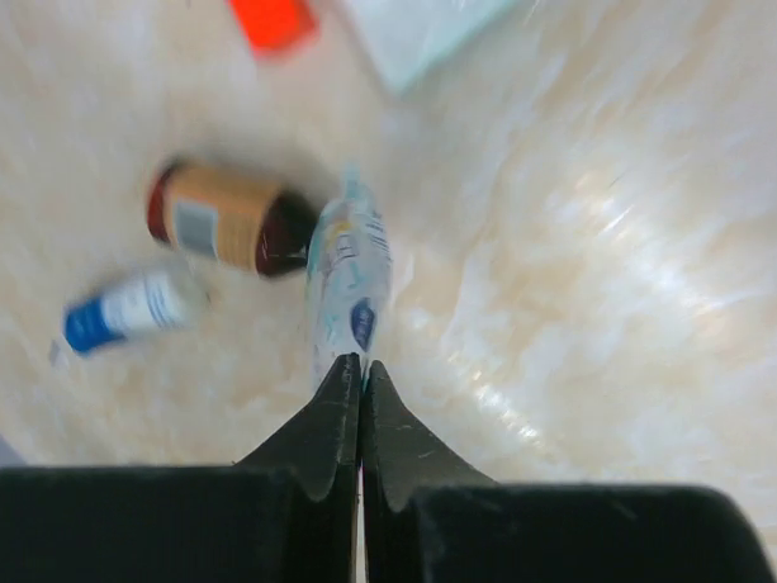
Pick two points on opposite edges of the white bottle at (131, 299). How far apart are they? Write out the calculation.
Actual size: about 3.0 cm
Edges: (126, 281), (141, 334)
Size in pixels = sqrt((141 - 126)^2 + (334 - 281)^2) = 55 px
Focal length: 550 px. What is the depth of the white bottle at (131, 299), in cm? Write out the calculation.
Distance from the camera = focal length * actual size / size in pixels = 550 * 3.0 / 55 = 30.0 cm
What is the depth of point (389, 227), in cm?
26.4
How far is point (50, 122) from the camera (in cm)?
30.4
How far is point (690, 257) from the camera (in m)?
0.228
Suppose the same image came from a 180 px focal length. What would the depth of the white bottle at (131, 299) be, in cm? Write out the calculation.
Distance from the camera = focal length * actual size / size in pixels = 180 * 3.0 / 55 = 9.8 cm
